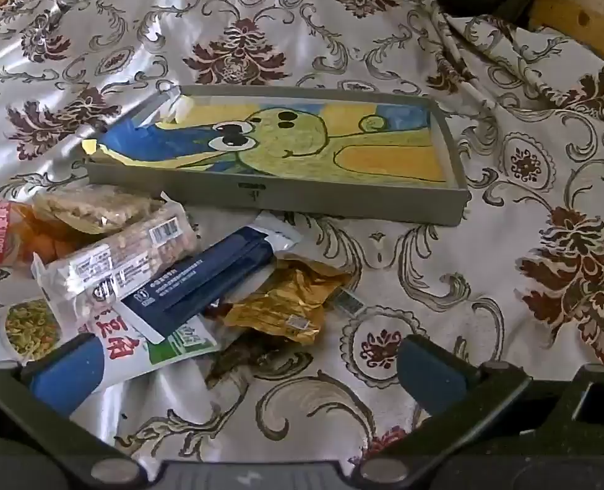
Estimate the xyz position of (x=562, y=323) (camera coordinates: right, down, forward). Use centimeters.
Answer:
(20.7, 6.3, 31.8)

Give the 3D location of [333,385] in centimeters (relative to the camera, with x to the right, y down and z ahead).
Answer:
(2.0, 8.2, 26.0)

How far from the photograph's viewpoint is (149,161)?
477mm

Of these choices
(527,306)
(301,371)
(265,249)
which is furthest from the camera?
(265,249)

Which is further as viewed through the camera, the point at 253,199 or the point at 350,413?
the point at 253,199

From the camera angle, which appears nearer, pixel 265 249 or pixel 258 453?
pixel 258 453

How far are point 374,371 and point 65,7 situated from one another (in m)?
0.897

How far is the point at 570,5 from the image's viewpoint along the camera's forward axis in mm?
595

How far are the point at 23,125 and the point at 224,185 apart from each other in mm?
310

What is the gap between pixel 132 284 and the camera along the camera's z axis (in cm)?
29.7

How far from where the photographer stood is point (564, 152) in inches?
17.57

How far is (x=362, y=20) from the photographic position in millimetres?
743

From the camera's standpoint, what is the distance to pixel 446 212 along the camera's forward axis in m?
0.381

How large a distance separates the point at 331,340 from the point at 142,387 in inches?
5.03

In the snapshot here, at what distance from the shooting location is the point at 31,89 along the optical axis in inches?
21.21

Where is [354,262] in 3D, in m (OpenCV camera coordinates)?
(0.043, 0.015, 0.377)

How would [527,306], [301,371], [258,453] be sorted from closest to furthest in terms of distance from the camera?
1. [258,453]
2. [301,371]
3. [527,306]

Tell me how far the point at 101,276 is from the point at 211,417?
4.41 inches

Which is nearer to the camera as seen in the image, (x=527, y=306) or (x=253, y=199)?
(x=527, y=306)

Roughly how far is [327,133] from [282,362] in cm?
33.1

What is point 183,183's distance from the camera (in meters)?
0.398

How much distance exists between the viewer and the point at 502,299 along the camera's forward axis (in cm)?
32.1

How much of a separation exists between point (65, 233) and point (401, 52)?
0.635 m
